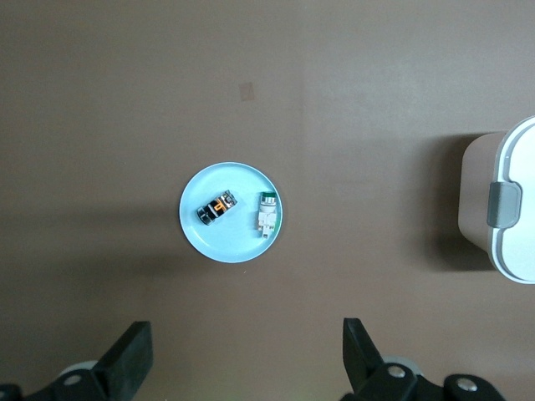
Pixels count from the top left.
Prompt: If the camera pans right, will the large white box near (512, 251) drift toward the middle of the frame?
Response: yes

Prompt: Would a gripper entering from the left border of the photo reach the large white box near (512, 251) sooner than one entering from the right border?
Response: no

